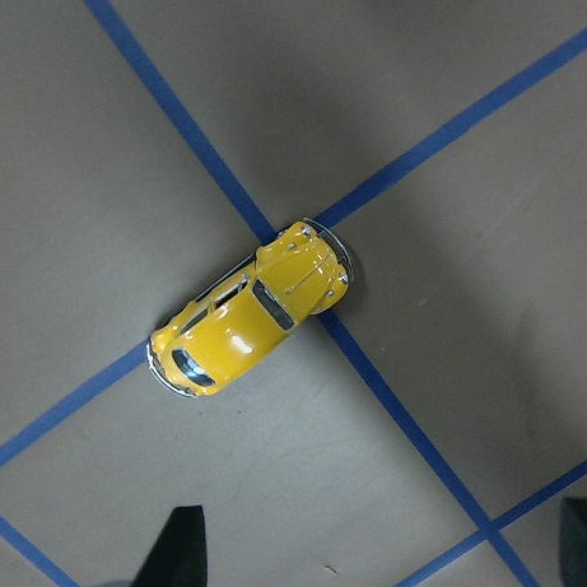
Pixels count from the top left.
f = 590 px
To pick up the yellow beetle car, how wide is it across? Reply in plain English. It measures about 0.05m.
How long does the yellow beetle car measure from end to end? Reply in plain English. 0.12m.
What depth does the camera see the yellow beetle car at? Reply in plain English. 0.30m, roughly.
